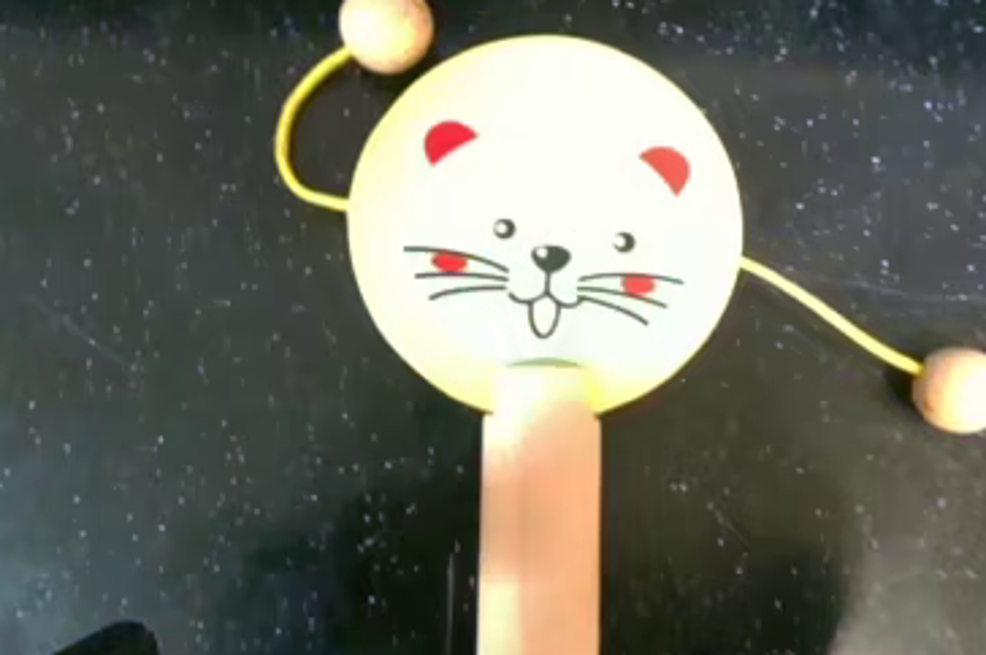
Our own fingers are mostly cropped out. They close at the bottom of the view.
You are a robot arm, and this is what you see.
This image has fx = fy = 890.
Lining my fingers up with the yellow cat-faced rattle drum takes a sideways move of 0.5 cm to the left.
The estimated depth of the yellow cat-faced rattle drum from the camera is 11.8 cm.
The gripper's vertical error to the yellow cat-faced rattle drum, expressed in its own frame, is 3.9 cm up.
